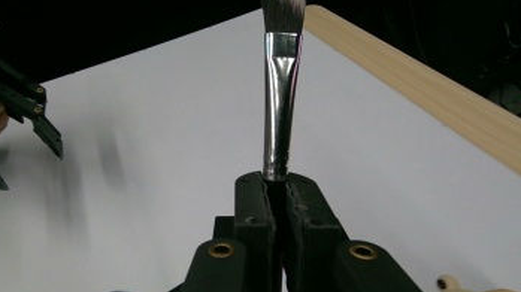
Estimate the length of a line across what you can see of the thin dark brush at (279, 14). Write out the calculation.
Physical size ~ 1.1 cm
Edge pixels: (264, 14), (303, 14)
Size in the image = 303 - 264 = 39 px
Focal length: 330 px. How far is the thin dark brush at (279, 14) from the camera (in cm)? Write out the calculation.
Distance from the camera = focal length * physical size / size in the image = 330 * 1.1 / 39 = 9.3 cm
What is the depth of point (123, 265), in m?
0.30
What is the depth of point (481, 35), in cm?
113.9
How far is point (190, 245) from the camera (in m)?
0.30
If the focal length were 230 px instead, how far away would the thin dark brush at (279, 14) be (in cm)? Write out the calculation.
Distance from the camera = focal length * physical size / size in the image = 230 * 1.1 / 39 = 6.5 cm
